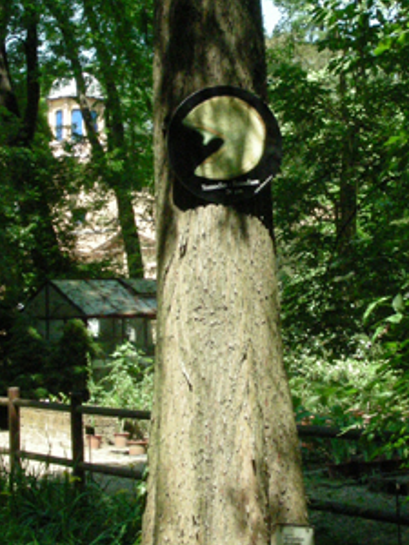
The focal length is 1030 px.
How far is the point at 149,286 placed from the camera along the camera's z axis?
23.7m

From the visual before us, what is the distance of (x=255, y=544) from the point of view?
487 cm

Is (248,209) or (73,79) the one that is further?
(73,79)

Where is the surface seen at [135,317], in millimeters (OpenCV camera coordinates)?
(-1486, 948, 22335)

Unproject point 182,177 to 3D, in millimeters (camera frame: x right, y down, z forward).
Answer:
(-111, -484, 5184)

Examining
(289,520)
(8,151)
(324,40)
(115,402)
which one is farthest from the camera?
(8,151)

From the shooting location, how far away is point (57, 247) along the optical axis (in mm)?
28866

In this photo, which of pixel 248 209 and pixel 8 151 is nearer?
pixel 248 209

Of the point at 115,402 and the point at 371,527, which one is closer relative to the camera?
the point at 371,527

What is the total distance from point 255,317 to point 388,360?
70 centimetres

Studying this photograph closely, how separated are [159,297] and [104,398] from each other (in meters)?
9.63

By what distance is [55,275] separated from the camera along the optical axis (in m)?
28.3

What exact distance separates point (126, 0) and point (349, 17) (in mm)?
5389

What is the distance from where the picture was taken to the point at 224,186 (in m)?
5.18

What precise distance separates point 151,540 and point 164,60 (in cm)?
244

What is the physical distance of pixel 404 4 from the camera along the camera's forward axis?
5.32m

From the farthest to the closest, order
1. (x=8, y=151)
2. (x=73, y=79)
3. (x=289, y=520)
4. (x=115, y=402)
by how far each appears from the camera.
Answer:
(x=73, y=79) > (x=8, y=151) > (x=115, y=402) > (x=289, y=520)

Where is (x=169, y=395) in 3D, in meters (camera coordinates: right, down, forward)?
(-0.17, 0.60, 5.11)

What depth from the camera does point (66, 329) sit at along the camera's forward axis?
20.6 meters

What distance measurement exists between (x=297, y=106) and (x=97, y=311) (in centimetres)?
1399

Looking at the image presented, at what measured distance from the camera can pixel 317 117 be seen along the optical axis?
828 cm

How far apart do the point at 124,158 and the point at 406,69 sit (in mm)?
20462

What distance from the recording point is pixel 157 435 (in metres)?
5.18
